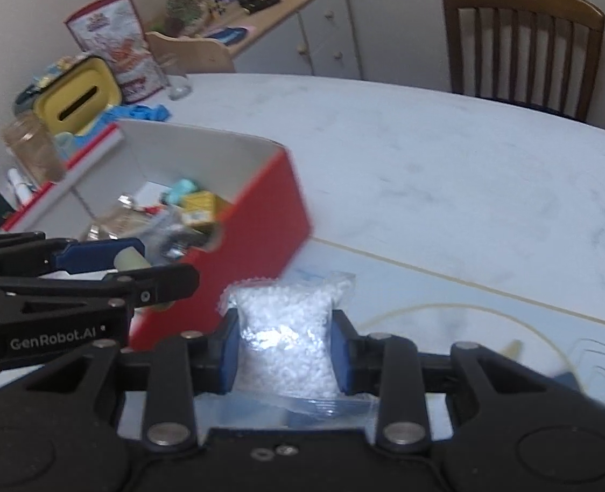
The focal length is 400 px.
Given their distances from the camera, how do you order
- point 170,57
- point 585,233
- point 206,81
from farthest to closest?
1. point 206,81
2. point 170,57
3. point 585,233

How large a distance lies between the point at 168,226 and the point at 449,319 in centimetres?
27.1

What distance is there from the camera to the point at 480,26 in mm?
895

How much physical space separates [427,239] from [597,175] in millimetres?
235

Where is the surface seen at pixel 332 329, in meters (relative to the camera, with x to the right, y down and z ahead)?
(0.010, 0.027, 0.126)

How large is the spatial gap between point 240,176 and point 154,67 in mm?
479

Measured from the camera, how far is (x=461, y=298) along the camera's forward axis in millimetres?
327

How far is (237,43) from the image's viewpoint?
75.6cm

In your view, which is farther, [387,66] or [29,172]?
[387,66]

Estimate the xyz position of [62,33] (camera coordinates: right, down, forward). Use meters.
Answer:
(-0.550, -0.482, 0.703)

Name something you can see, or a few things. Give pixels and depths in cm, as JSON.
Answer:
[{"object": "yellow container", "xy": [79, 102], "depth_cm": 63.6}, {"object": "red box", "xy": [265, 213], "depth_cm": 33.5}]

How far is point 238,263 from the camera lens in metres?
0.32

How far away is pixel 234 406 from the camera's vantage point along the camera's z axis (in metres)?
0.31

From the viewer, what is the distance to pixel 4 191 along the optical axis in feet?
2.00

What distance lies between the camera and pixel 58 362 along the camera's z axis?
75mm

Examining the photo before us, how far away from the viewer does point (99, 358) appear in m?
0.08

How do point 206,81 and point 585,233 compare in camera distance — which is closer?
point 585,233

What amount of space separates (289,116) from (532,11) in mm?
775
